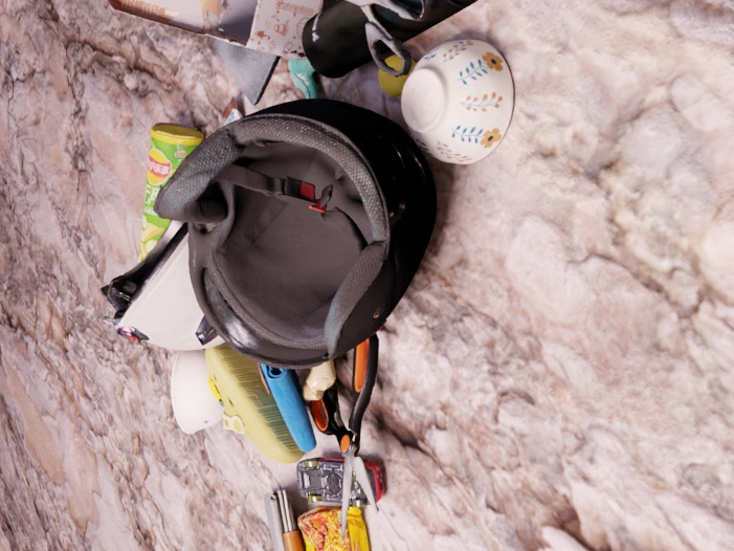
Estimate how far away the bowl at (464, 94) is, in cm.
87.8
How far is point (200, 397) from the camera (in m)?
1.23
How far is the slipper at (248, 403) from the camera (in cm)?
117.7
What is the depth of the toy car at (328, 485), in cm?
107.8
